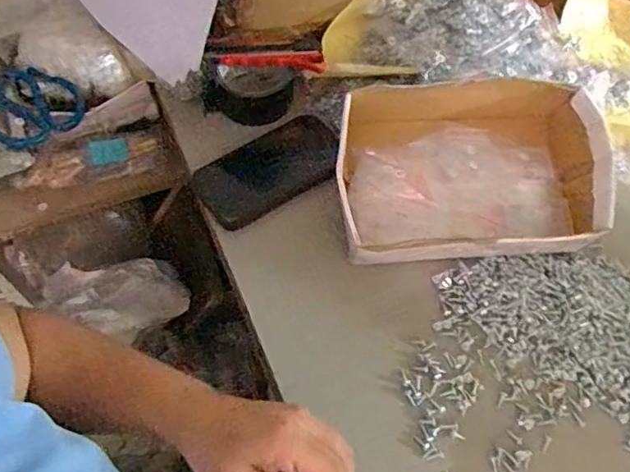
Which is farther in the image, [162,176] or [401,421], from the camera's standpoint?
[162,176]

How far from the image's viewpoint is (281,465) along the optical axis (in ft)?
1.10

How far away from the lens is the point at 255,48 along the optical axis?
0.63 meters

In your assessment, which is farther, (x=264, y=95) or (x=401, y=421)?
(x=264, y=95)

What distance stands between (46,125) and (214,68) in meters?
0.21

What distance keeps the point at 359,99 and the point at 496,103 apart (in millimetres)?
142

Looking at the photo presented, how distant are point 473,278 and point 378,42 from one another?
1.000 feet

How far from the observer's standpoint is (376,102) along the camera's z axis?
0.58 m

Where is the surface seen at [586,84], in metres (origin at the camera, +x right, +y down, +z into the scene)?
(0.312, -0.174, 0.632)

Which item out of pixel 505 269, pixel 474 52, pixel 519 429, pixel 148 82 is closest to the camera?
pixel 519 429

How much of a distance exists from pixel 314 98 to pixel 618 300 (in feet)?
1.27

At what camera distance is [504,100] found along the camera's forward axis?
57.0cm

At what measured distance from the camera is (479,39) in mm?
609

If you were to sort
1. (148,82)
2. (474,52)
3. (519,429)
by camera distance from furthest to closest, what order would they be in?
(148,82), (474,52), (519,429)

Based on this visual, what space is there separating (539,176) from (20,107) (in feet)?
1.92

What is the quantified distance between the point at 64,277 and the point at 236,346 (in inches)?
11.55

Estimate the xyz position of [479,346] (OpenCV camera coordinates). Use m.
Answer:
(0.152, 0.102, 0.515)

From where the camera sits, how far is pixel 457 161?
0.58 m

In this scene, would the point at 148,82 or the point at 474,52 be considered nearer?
the point at 474,52

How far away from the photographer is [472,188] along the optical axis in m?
0.57

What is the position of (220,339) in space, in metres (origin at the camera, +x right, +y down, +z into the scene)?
(-0.154, 0.168, 0.916)

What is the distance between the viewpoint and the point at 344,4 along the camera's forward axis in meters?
0.65

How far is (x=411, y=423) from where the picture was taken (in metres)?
0.48
